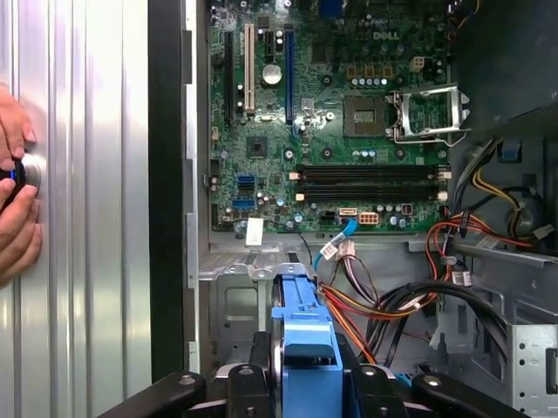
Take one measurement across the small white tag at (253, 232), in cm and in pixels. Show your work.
Real span ≈ 2.4 cm
Opposite edges: (253, 245), (255, 217)
Apparent span = √((255 - 253)² + (245 - 217)²) = 28 px
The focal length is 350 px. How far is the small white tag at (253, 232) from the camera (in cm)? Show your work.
Depth = focal length · real span / apparent span = 350 · 2.4 / 28 = 30.0 cm
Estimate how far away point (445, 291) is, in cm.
29.2
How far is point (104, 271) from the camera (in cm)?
37.3
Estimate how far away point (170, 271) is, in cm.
19.7
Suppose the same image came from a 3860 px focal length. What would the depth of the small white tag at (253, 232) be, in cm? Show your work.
Depth = focal length · real span / apparent span = 3860 · 2.4 / 28 = 330.9 cm
